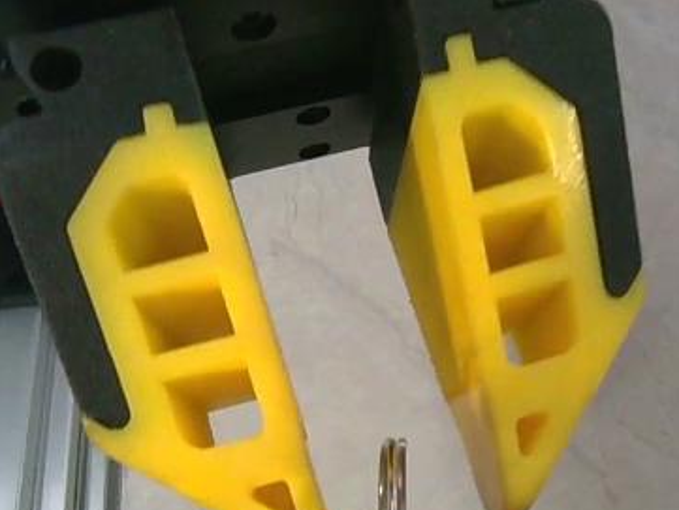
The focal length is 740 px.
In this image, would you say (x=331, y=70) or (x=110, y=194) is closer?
(x=110, y=194)

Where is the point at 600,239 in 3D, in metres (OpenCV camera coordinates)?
(0.035, -0.002, 0.098)

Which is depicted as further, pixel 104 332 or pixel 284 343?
pixel 284 343

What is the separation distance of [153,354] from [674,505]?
273 millimetres

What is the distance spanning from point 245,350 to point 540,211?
44 millimetres

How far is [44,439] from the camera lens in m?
0.315

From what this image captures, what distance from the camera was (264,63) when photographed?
121 mm

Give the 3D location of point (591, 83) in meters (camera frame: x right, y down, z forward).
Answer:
(0.033, -0.022, 0.098)

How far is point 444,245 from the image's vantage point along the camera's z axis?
100 mm

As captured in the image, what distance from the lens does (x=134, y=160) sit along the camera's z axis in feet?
0.303

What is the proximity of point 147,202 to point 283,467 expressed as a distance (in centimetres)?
3.8

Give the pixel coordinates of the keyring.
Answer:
(392, 507)

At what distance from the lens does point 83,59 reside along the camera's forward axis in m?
0.096

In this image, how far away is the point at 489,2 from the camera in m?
0.097

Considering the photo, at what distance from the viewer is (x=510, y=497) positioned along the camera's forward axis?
0.100m

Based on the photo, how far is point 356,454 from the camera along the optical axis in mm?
307

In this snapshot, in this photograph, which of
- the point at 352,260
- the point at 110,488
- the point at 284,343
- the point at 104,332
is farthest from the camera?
the point at 352,260

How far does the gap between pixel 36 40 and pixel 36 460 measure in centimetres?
25.6
